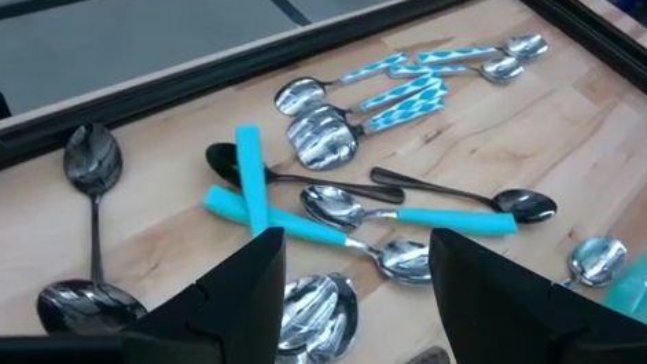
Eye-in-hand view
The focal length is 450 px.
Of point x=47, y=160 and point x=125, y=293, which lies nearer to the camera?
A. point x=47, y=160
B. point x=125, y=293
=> B.
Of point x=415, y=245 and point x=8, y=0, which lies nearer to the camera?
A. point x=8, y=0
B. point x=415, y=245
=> B.
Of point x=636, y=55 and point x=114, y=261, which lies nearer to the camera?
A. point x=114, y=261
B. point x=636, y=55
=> A.
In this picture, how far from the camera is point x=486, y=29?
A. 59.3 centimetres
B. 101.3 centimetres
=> A.
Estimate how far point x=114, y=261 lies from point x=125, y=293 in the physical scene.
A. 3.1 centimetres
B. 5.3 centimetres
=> A.
